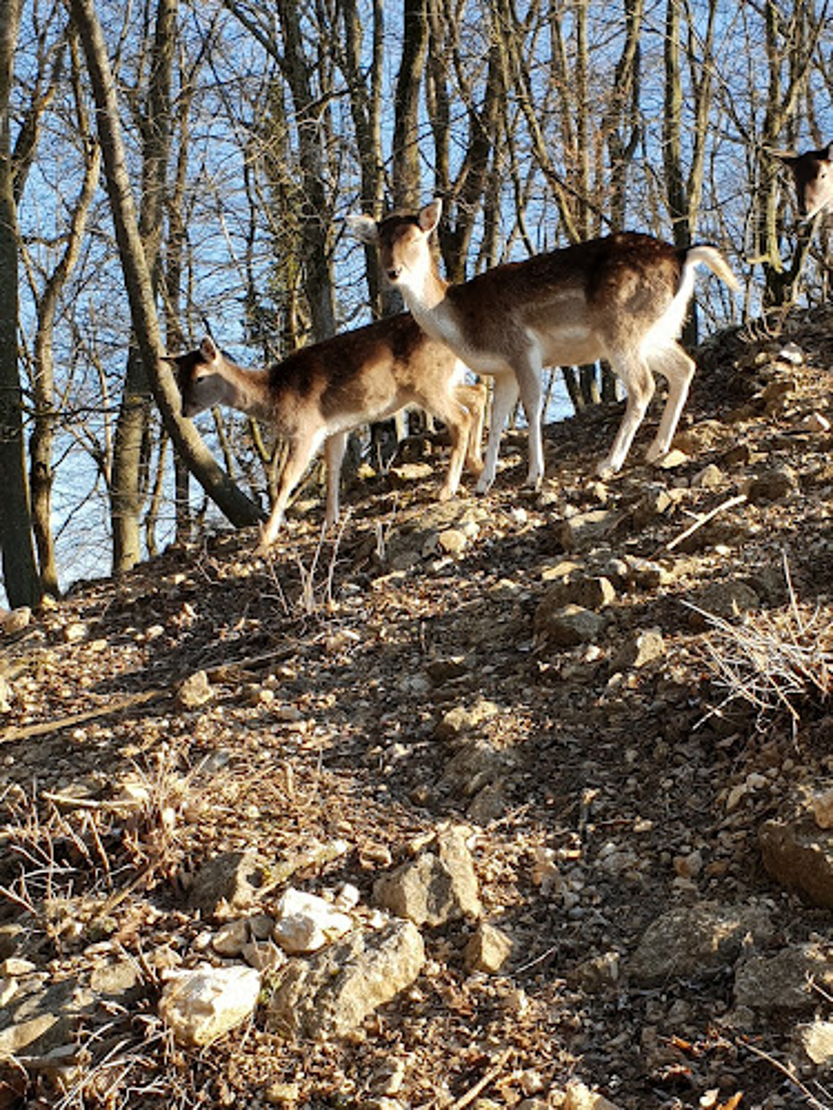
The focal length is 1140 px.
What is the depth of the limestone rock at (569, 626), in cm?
530.9
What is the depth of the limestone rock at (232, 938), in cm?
365.8
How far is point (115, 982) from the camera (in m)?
3.559
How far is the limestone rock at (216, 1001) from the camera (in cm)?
334.2
